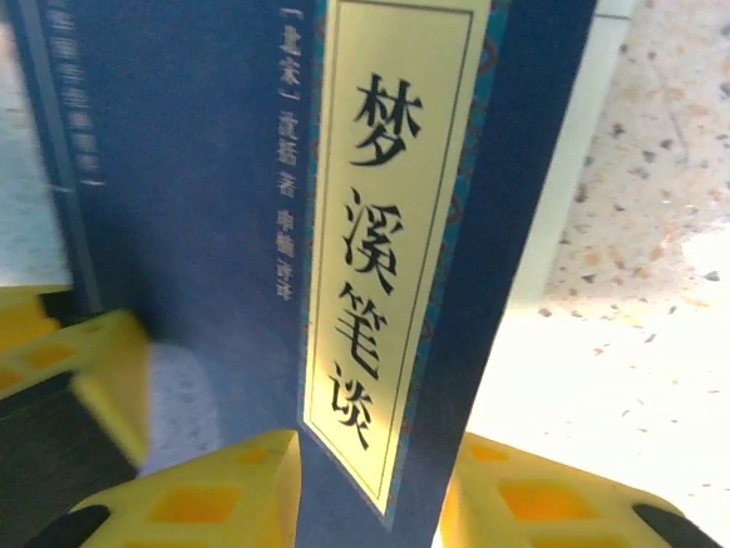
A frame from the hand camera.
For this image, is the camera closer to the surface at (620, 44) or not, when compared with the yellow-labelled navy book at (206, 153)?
yes

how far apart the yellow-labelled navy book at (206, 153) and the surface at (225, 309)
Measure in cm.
about 4.1 cm

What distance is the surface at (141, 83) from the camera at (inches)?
about 4.2 in

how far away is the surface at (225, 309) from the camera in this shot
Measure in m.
about 0.127 m

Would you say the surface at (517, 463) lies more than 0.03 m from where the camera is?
yes

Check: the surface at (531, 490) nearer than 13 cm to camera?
yes

